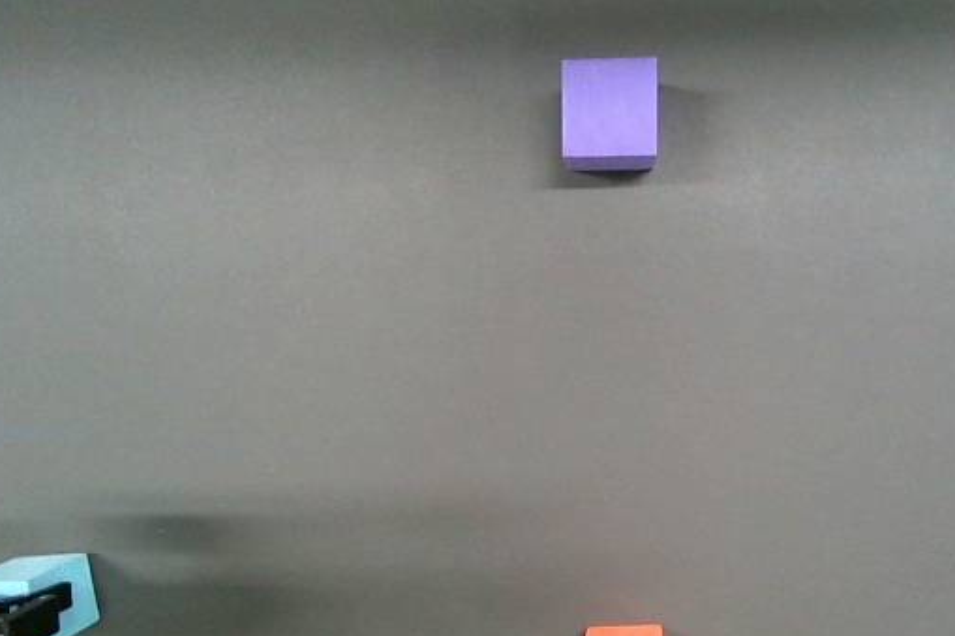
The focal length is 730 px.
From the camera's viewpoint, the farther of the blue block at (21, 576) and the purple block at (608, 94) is the blue block.
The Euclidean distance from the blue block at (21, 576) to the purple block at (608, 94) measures 56.5 centimetres.
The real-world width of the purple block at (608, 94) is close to 6.0 centimetres.
